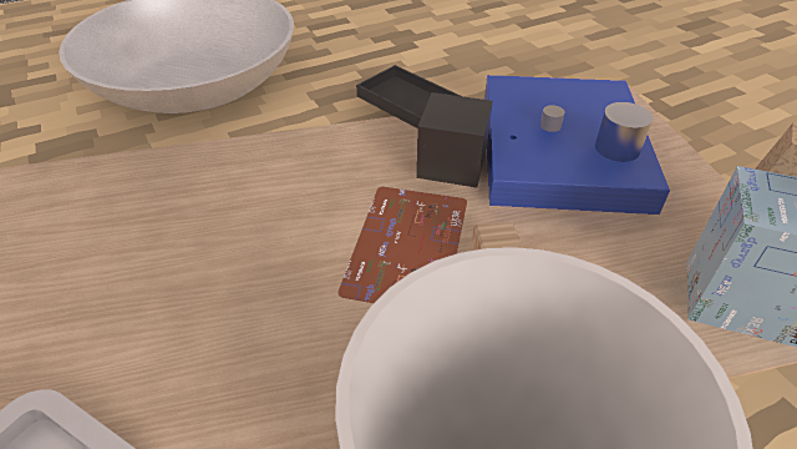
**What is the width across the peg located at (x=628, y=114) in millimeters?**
26

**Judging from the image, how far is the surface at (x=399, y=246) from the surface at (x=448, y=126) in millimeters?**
75

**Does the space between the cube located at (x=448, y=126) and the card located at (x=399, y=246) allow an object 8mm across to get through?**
yes

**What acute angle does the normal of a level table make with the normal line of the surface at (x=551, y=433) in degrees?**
82

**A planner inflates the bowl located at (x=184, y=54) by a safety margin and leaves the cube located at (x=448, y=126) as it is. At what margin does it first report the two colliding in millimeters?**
112

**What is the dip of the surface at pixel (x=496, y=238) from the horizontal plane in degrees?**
0

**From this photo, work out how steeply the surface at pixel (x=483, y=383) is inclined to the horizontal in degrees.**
82

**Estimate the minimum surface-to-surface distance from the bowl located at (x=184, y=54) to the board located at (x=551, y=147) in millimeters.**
140

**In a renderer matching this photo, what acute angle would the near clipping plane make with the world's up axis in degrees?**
44

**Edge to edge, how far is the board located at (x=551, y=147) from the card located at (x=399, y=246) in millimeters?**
13

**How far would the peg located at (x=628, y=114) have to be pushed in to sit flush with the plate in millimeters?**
24

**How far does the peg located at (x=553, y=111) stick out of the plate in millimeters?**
11

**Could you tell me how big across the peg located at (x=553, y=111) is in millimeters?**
13

